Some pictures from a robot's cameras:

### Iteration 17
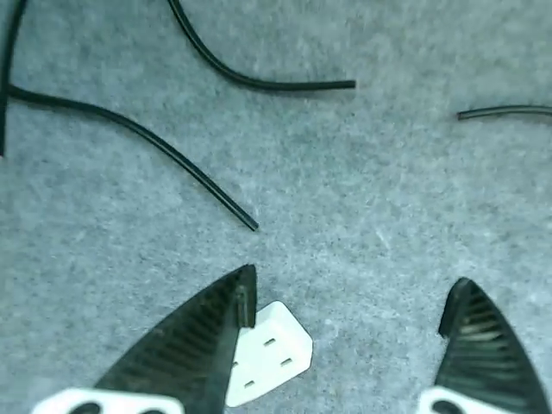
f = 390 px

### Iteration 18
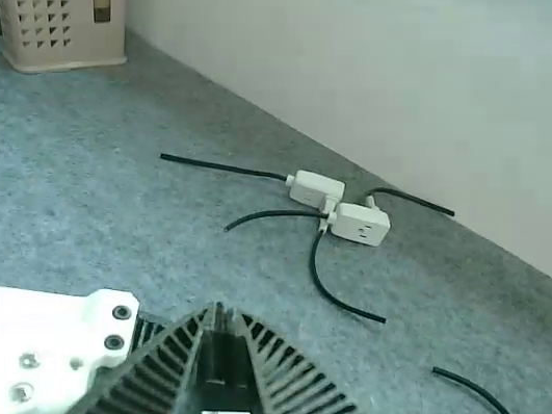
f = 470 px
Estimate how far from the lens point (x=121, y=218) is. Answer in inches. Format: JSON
{"value_in": 16.6}
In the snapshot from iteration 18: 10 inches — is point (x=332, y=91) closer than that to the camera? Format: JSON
{"value": false}
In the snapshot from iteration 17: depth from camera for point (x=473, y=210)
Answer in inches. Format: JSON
{"value_in": 7.0}
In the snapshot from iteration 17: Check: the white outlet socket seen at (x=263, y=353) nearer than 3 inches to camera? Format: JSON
{"value": false}
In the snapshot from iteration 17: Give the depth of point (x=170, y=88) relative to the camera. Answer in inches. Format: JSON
{"value_in": 7.0}
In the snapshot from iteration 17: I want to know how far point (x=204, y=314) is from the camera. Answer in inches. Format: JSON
{"value_in": 4.0}
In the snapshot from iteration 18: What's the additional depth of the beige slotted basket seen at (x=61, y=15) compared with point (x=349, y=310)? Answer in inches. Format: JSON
{"value_in": 8.6}
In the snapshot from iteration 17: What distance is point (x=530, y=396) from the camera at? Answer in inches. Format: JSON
{"value_in": 3.0}
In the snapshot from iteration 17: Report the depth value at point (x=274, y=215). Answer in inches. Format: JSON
{"value_in": 7.2}
